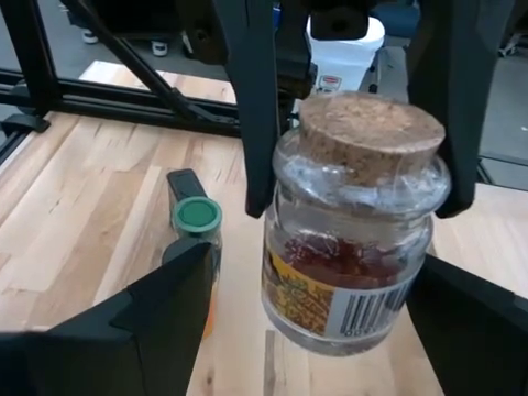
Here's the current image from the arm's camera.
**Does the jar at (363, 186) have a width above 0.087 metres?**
No

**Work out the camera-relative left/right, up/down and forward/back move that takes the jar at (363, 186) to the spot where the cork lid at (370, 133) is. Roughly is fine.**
Right 0.00 metres, up 0.01 metres, forward 0.00 metres

